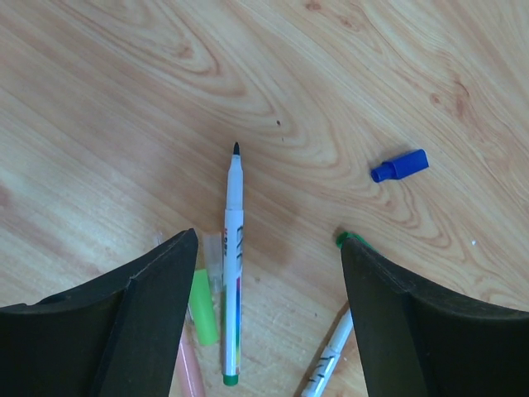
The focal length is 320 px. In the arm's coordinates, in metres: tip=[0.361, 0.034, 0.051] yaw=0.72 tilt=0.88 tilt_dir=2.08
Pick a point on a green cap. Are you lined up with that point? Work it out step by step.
Green cap: at (201, 303)
Going straight down, the gripper lands at: (252, 232)
Gap right in the image ≈ -0.029 m
Gap up in the image ≈ -0.037 m
Image right, in the arm's axes = (cos(yaw), sin(yaw)) = (cos(0.72), sin(0.72)) = (0.752, 0.659)
Image up, in the arm's axes = (-sin(yaw), cos(yaw)) = (-0.659, 0.752)
Move = gap right · image right + gap up · image up = -0.029 · (0.752, 0.659) + (-0.037) · (-0.659, 0.752) = (0.003, -0.047) m
New position = tip + move = (0.361, 0.034) + (0.003, -0.047) = (0.364, -0.013) m
Length of the move = √(0.003² + (-0.047)²) = 0.047 m
Lined up (within 0.02 m)? 0.047 ≥ 0.02, so no
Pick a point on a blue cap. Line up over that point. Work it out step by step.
Blue cap: at (410, 163)
Going straight down, the gripper lands at: (252, 232)
Gap right in the image ≈ 0.091 m
Gap up in the image ≈ 0.042 m
Image right, in the arm's axes = (cos(yaw), sin(yaw)) = (cos(0.72), sin(0.72)) = (0.752, 0.659)
Image up, in the arm's axes = (-sin(yaw), cos(yaw)) = (-0.659, 0.752)
Move = gap right · image right + gap up · image up = 0.091 · (0.752, 0.659) + 0.042 · (-0.659, 0.752) = (0.041, 0.092) m
New position = tip + move = (0.361, 0.034) + (0.041, 0.092) = (0.402, 0.126) m
Length of the move = √(0.041² + 0.092²) = 0.101 m
Lined up before the move (within 0.02 m)? 0.101 ≥ 0.02, so no
